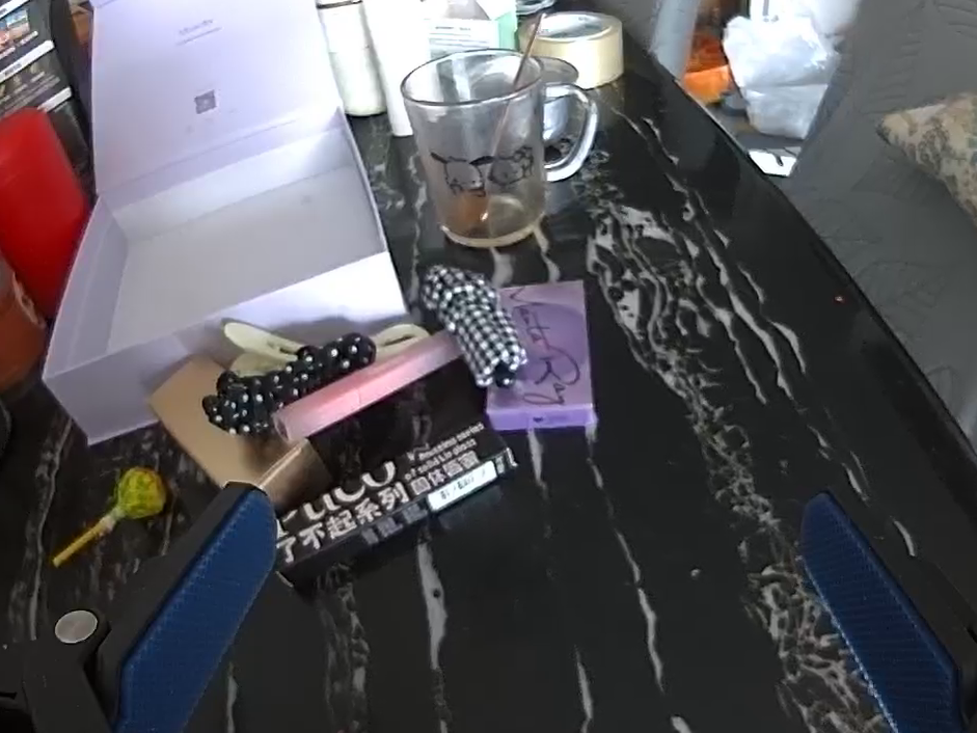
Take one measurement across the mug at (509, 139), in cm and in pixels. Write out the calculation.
Real span ≈ 12.2 cm
Endpoints: (480, 49), (537, 224)
Span in the image = √((537 − 480)² + (224 − 49)²) = 184 px
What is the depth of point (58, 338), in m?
0.31
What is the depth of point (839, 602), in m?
0.09
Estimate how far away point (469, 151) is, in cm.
35.8
